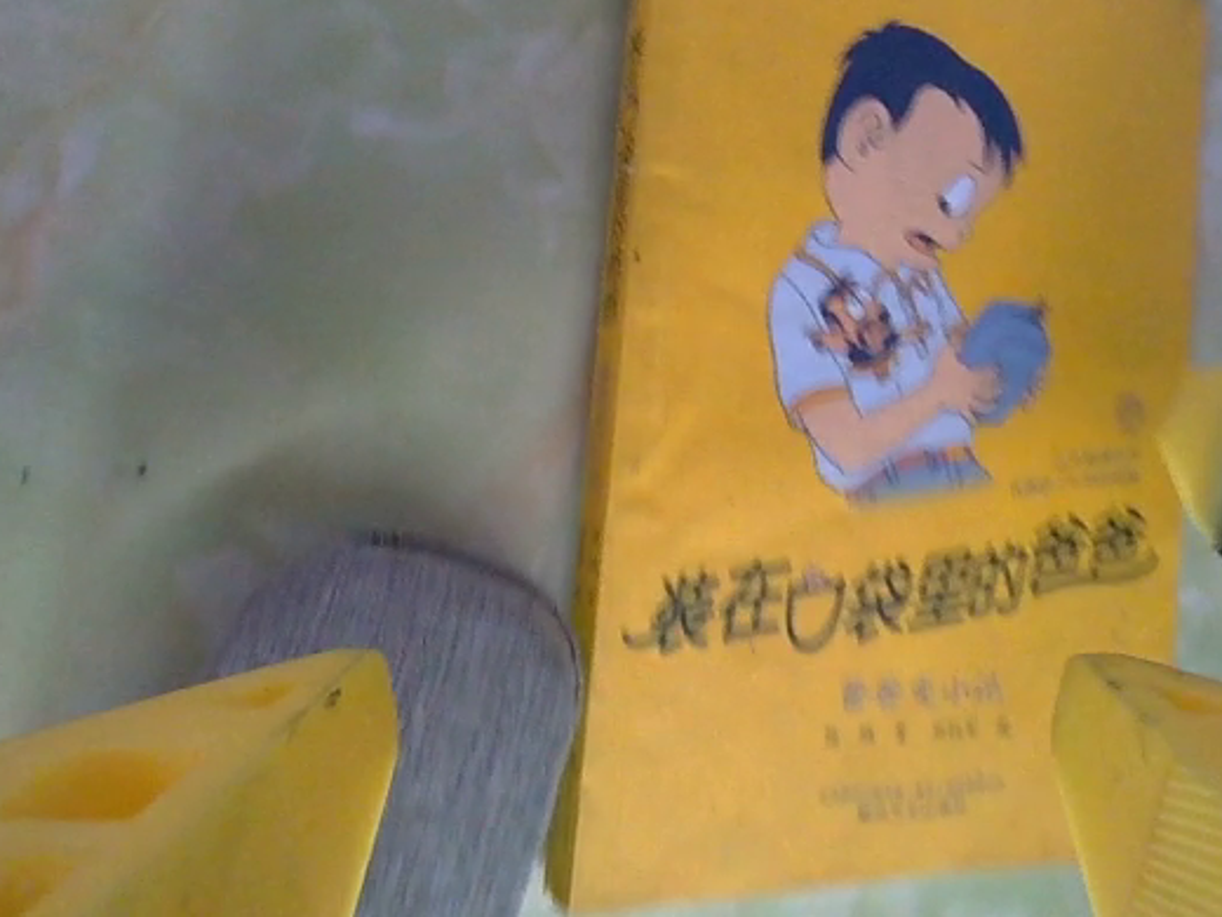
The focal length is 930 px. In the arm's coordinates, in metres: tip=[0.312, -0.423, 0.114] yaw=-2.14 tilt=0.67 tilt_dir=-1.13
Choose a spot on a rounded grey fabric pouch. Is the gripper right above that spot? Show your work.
Rounded grey fabric pouch: pixel (419, 706)
Spot straight below the gripper: (541, 518)
Offset right in the picture ≈ -0.025 m
Offset up in the picture ≈ -0.023 m
Picture right, in the arm's axes = (cos(yaw), sin(yaw)) = (cos(-2.14), sin(-2.14)) = (-0.539, -0.842)
Picture up, in the arm's axes = (-sin(yaw), cos(yaw)) = (0.842, -0.539)
Move = offset right * picture right + offset up * picture up = -0.025 * (-0.539, -0.842) + (-0.023) * (0.842, -0.539) = (-0.006, 0.033) m
Target = tip + move = (0.312, -0.423) + (-0.006, 0.033) = (0.306, -0.390) m
Distance to move = sqrt((-0.006)^2 + 0.033^2) = 0.034 m
Lined up (within 0.02 m)? 0.034 >= 0.02, so no
